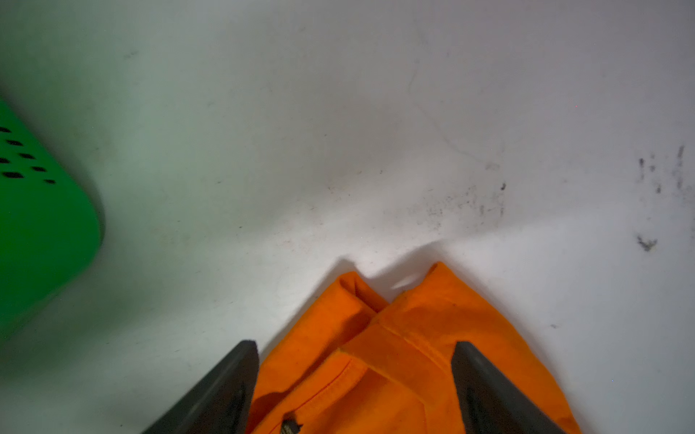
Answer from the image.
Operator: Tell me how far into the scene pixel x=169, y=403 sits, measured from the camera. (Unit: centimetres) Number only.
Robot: 17.3
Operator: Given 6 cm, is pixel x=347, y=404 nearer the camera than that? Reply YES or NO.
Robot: NO
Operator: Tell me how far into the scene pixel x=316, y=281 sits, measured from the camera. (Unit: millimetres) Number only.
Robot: 142
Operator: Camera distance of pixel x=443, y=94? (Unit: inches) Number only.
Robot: 4.6
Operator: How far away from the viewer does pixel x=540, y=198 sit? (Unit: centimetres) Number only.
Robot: 12.3
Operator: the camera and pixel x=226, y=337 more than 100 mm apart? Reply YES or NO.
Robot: YES
